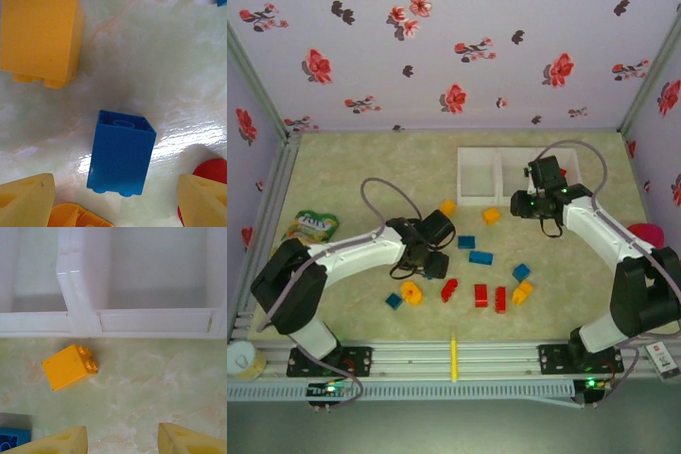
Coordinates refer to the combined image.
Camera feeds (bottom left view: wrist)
Prompt: Say whether the containers at 154,321 is less than 6 cm from the pincer tips.
Response: no

Prompt: What side-to-side motion aligns the claw with the yellow brick at 69,366?
Response: left: 4.7 cm

Prompt: How far ahead, along the approach direction, is the yellow brick at 69,366 from the gripper fingers?
Response: 10.0 cm

